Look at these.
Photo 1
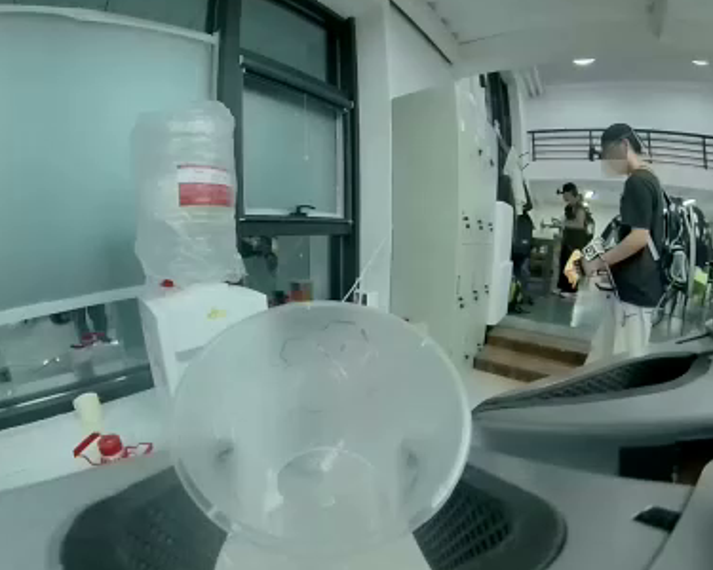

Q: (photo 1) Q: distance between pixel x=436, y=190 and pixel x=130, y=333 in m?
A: 1.69 m
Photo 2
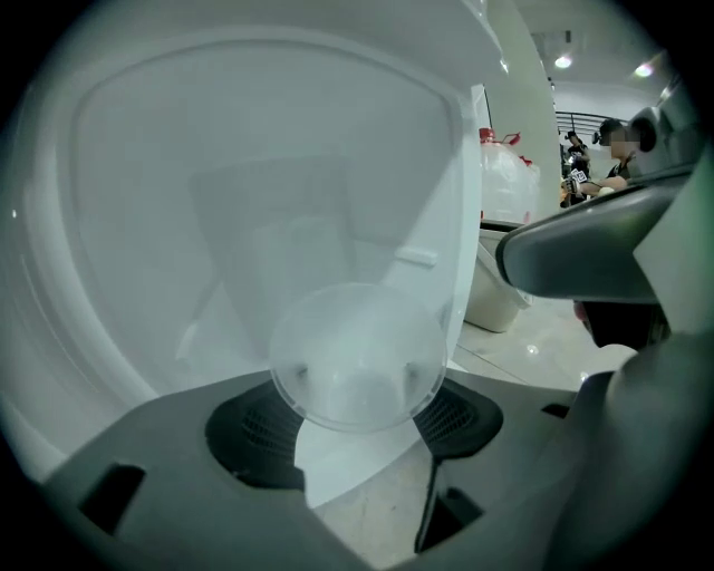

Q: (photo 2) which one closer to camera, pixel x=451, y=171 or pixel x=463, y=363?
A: pixel x=451, y=171
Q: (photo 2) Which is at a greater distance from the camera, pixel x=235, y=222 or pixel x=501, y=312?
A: pixel x=501, y=312
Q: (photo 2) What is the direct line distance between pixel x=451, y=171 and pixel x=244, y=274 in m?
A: 0.25 m
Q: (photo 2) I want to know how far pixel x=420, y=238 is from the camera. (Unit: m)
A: 0.17 m
